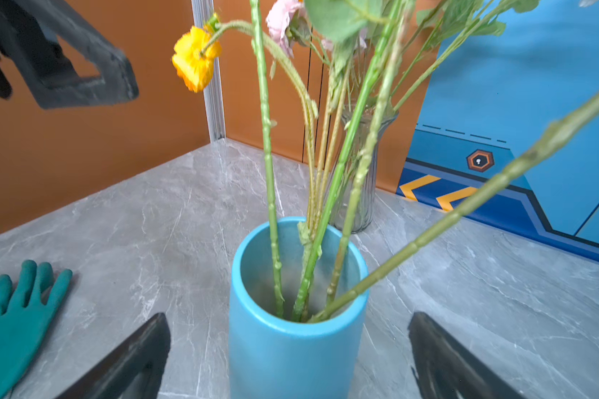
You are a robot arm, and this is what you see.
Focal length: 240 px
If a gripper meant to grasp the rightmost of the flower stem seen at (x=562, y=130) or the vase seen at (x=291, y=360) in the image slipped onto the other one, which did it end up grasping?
the vase
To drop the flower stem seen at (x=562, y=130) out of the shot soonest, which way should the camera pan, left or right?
left
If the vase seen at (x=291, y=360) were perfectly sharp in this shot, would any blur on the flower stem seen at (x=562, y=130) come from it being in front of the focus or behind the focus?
in front of the focus
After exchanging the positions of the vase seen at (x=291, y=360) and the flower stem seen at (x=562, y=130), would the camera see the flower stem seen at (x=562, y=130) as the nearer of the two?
no
